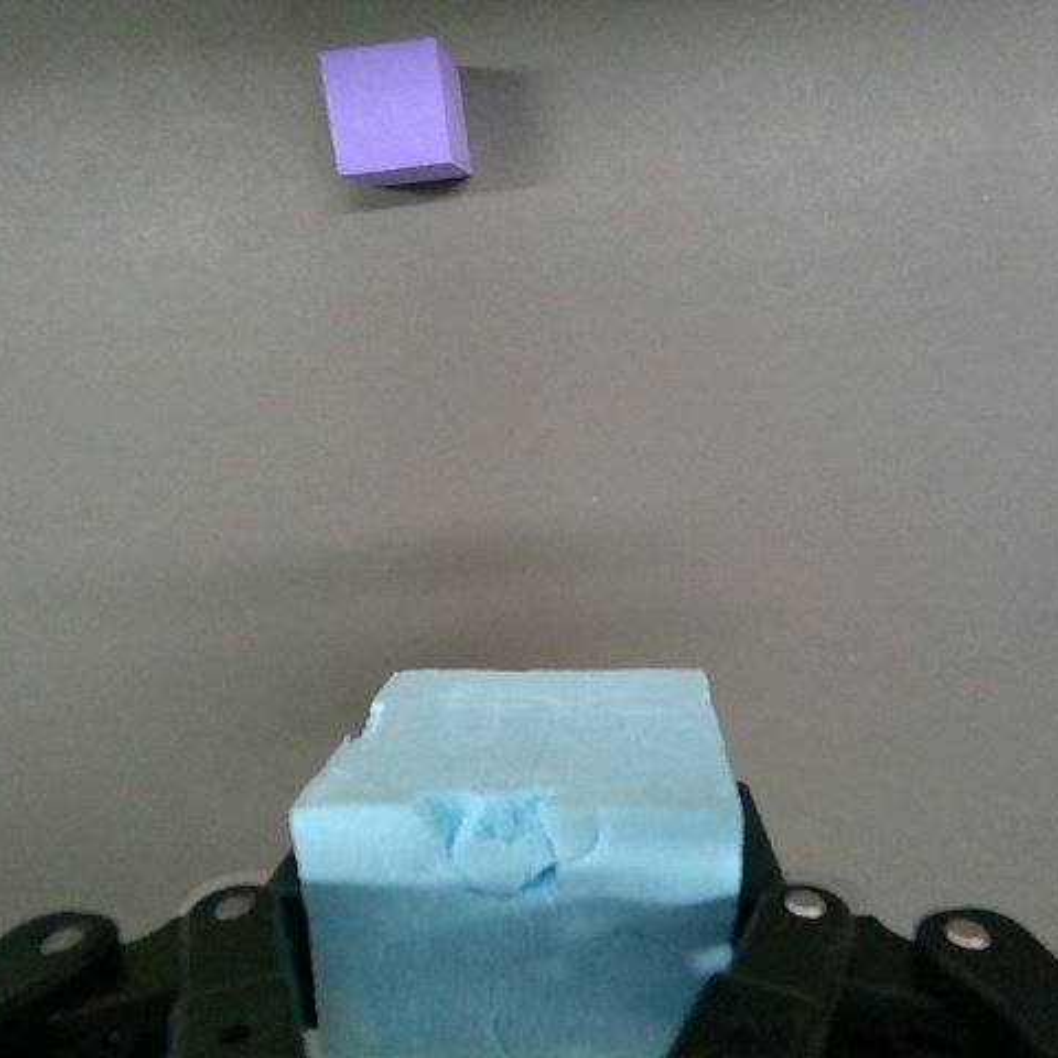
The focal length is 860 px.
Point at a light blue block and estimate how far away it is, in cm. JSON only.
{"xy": [519, 854], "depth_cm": 11.7}
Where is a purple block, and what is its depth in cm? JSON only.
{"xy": [391, 93], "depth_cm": 43.5}
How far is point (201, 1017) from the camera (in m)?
0.091
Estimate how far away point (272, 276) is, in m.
0.522
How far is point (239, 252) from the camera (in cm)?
51.9
